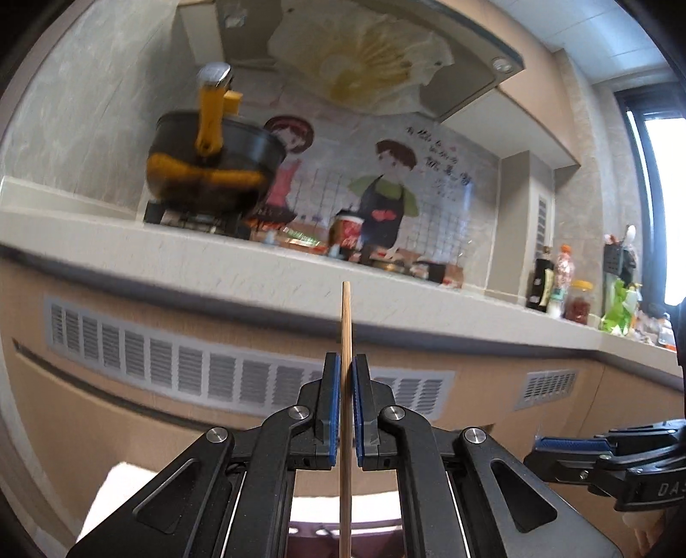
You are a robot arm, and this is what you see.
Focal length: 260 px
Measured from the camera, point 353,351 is 28.9 centimetres away.
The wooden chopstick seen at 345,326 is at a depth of 14.0 centimetres.
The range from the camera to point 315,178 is 80.1 centimetres.
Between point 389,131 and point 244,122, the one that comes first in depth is point 244,122.
